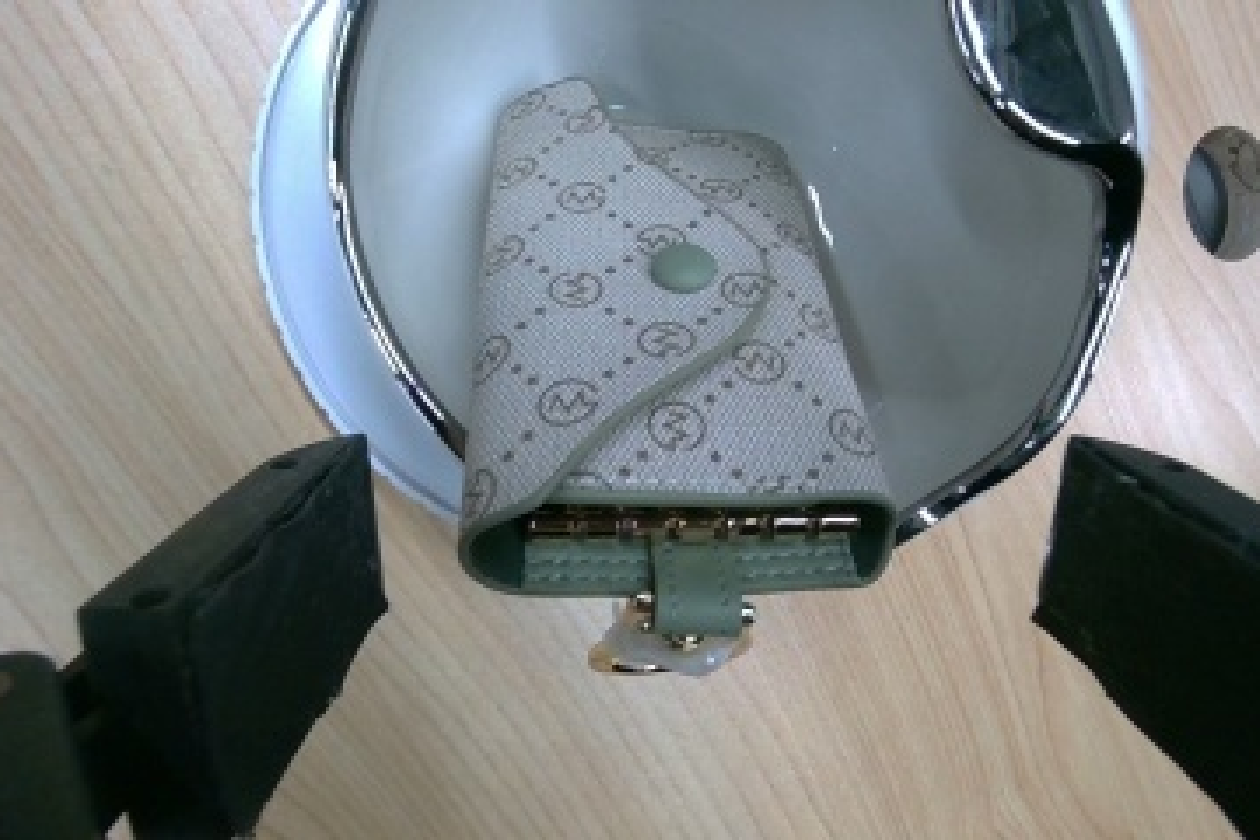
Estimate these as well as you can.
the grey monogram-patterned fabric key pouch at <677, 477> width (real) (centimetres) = 5.9
